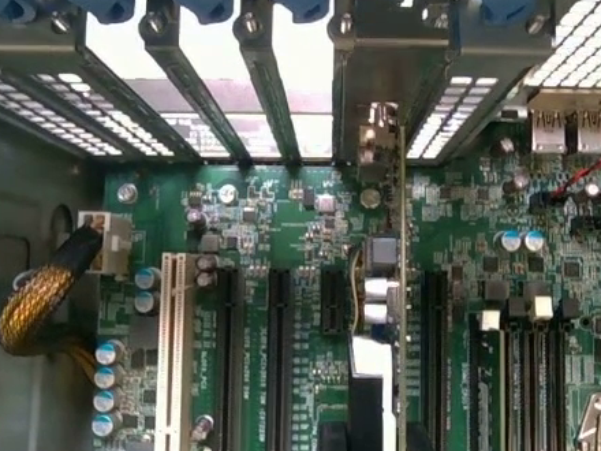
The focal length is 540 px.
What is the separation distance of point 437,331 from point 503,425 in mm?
45

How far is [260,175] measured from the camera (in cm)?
22.5

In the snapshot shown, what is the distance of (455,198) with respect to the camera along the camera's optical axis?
0.219 meters

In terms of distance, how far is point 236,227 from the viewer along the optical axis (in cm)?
22.3

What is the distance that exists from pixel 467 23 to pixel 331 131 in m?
0.073

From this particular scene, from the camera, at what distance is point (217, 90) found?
149 millimetres

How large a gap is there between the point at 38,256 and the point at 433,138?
14.4cm

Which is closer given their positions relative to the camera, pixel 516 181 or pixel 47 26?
pixel 47 26

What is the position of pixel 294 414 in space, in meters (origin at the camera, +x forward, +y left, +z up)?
(0.213, 0.002, -0.075)

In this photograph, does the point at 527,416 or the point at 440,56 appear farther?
the point at 527,416

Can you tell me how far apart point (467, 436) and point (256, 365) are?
0.089 m

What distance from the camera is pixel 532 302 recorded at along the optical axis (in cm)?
19.7

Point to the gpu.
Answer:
[400, 299]

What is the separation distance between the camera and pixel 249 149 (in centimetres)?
20.9

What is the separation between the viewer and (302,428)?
0.696 feet

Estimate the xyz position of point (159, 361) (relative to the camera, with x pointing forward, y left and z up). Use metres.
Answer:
(0.209, 0.054, -0.052)

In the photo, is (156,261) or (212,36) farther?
(156,261)

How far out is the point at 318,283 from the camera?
0.218m
